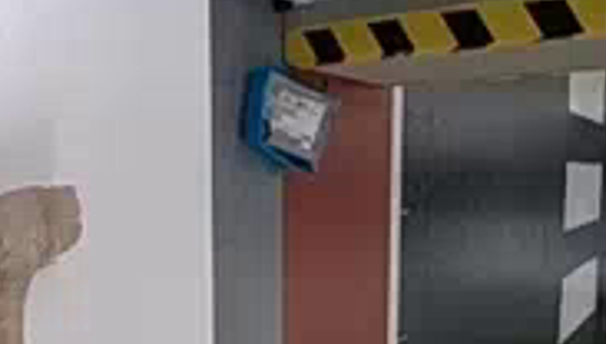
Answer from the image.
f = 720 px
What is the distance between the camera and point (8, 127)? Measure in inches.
approximately 10.1 in

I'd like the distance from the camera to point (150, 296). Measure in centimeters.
approximately 32.6 cm

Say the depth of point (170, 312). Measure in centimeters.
approximately 33.9 cm

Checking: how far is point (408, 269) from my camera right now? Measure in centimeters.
approximately 307.2 cm

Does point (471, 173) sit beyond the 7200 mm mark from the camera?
nope

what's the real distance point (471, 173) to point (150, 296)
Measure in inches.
approximately 142.5 in

